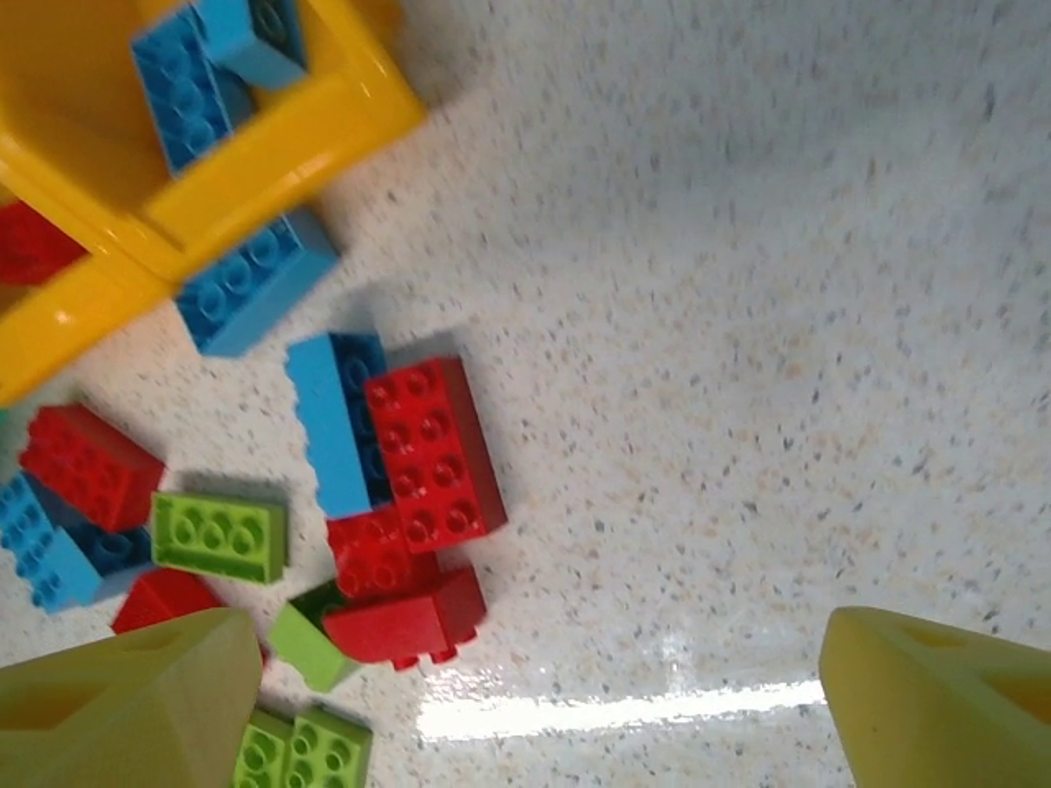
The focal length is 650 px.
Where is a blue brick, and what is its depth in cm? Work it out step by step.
Pixel: (330, 368)
Endpoints: (328, 335), (370, 509)
Apparent size = √((370 − 328)² + (509 − 335)²) = 179 px
Physical size ≈ 6.1 cm
Distance from the camera = focal length × physical size ÷ apparent size = 650 × 6.1 ÷ 179 = 22.2 cm
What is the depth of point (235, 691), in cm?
8.8
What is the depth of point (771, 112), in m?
0.196
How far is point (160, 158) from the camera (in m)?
0.248
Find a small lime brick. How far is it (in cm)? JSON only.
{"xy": [224, 537], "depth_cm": 26.7}
